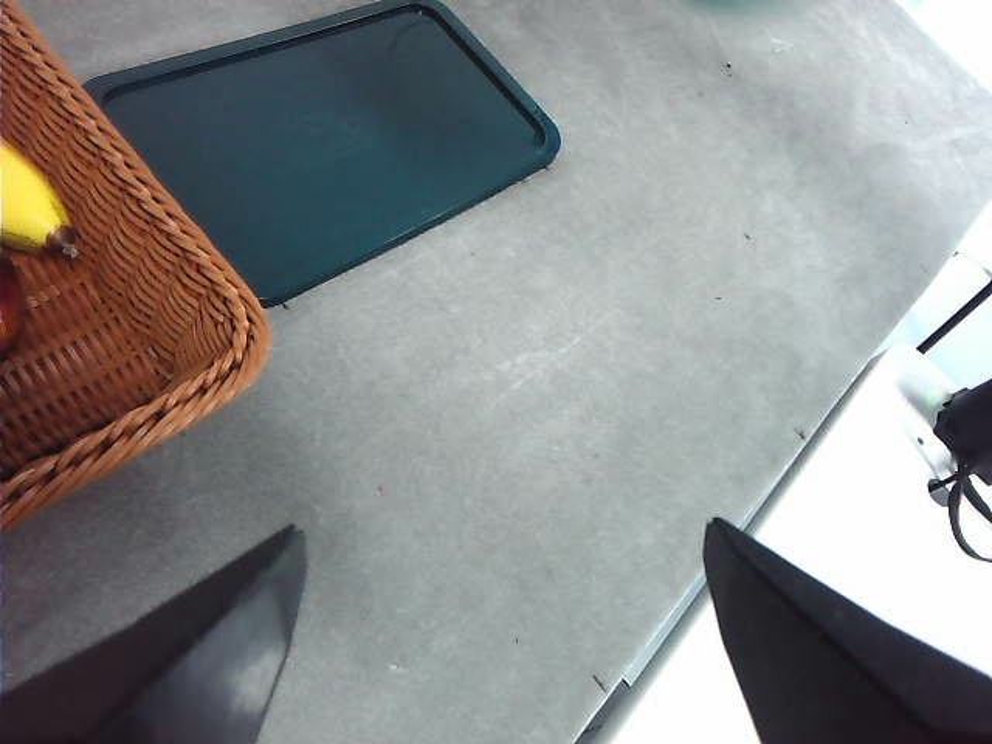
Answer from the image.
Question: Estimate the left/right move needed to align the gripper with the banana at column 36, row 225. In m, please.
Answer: From here, 0.199m to the left.

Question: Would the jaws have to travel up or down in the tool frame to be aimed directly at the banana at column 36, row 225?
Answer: In the end effector's frame, the vertical direction toward the banana at column 36, row 225 is up.

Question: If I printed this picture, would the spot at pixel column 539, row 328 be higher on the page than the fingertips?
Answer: Yes.

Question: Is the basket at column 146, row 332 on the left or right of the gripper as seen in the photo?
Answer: The basket at column 146, row 332? left.

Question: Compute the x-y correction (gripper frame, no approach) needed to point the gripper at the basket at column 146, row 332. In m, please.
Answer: It's 0.166m to the left and 0.025m down in the gripper's frame.

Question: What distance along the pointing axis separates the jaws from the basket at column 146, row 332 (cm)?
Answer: Close to 20.5cm.

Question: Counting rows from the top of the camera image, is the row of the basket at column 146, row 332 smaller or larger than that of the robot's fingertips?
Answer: The row number is smaller for the basket at column 146, row 332.

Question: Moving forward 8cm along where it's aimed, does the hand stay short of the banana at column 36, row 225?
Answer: yes

